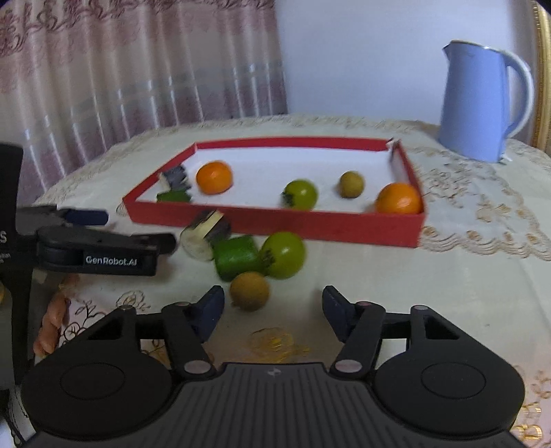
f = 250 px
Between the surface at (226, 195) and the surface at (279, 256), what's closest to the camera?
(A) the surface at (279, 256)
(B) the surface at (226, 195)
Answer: A
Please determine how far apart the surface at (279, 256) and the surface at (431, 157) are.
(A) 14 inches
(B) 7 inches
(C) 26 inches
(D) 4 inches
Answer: A
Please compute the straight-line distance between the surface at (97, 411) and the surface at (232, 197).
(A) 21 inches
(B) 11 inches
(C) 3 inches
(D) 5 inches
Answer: B
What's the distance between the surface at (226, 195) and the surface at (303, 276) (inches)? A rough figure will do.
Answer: 6 inches.
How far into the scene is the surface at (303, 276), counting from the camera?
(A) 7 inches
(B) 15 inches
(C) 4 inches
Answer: A
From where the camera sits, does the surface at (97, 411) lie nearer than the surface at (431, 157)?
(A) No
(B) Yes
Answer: B
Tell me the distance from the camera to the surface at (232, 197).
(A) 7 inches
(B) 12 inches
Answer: B
